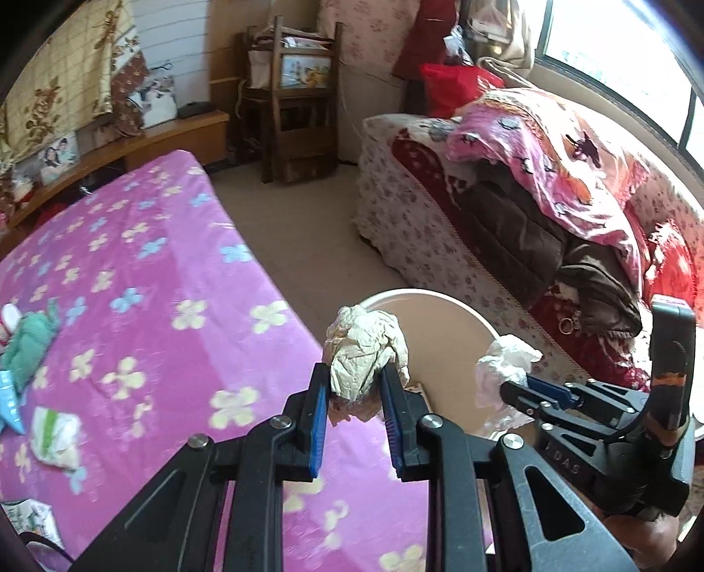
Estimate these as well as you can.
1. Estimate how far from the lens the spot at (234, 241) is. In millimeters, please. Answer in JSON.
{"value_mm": 310}
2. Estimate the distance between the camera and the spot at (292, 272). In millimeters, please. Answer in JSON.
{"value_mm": 905}
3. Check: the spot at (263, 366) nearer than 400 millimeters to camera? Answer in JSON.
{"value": true}
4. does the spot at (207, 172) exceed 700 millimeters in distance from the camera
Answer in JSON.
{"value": true}
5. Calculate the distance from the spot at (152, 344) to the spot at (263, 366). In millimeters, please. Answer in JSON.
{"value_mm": 117}
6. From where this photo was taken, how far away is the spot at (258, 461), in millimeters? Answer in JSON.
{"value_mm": 60}
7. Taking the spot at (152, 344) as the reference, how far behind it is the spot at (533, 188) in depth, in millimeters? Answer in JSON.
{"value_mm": 230}
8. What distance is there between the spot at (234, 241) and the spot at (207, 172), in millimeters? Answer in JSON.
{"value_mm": 1415}
